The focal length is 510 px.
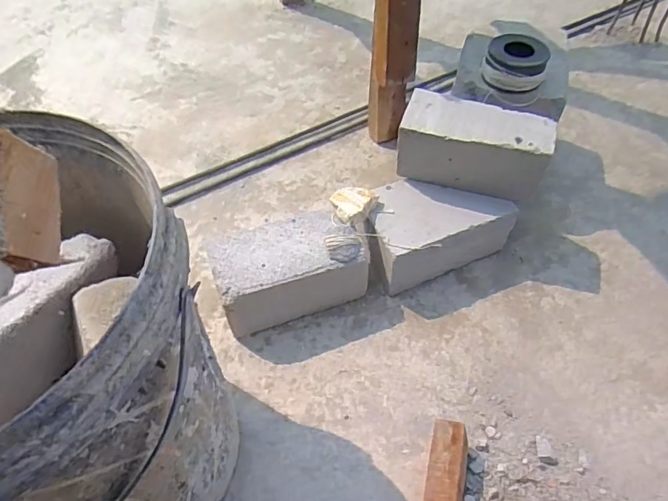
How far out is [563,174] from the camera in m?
0.868

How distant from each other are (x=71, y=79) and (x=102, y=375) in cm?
100.7

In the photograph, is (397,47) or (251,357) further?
(397,47)

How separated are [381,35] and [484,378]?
53.5 centimetres

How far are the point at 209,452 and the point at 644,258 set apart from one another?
27.37 inches

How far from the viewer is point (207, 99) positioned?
104.3cm

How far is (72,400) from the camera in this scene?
0.889 ft

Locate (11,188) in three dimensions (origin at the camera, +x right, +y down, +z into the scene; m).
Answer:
(-0.141, -0.027, 0.226)

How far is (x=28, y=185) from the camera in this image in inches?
9.34

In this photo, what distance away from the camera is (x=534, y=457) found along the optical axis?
58.8 cm

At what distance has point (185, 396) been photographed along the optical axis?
0.411 meters

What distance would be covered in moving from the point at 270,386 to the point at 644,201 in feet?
2.270

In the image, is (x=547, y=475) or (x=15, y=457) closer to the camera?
(x=15, y=457)

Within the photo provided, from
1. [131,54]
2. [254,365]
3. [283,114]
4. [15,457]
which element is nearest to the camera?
[15,457]

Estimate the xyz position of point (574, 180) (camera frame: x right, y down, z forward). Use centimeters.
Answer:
(42.0, -12.1, 86.8)

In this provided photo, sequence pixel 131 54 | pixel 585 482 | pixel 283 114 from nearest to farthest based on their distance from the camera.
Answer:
1. pixel 585 482
2. pixel 283 114
3. pixel 131 54

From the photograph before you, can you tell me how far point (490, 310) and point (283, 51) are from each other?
2.475ft

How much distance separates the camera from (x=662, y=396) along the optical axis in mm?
634

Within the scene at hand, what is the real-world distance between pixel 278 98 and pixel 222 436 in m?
0.720

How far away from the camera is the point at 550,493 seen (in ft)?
1.833

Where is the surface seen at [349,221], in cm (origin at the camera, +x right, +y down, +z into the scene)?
(2.1, -3.9, 67.7)

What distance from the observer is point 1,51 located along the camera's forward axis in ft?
3.823

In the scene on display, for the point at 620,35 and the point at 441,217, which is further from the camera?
the point at 620,35
